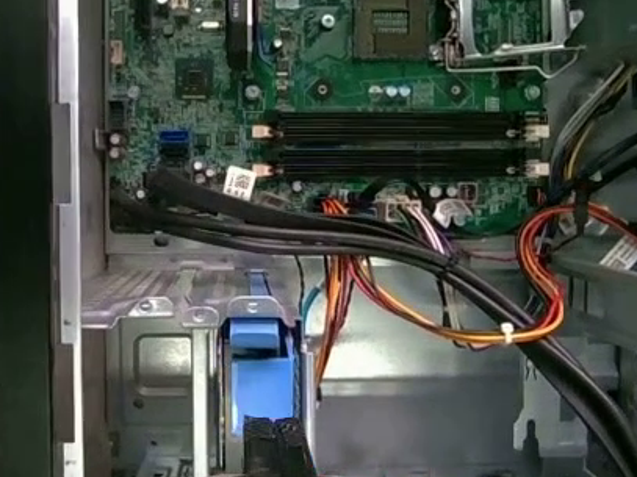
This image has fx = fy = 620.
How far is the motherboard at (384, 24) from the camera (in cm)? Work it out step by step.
True size ≈ 24.4 cm
Opposite edges: (109, 23), (553, 26)
Apparent size = √((553 - 109)² + (26 - 23)²) = 444 px
Depth = focal length · true size / apparent size = 620 · 24.4 / 444 = 34.1 cm
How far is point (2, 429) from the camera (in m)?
0.19
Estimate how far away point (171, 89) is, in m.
0.34
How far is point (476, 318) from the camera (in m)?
0.30
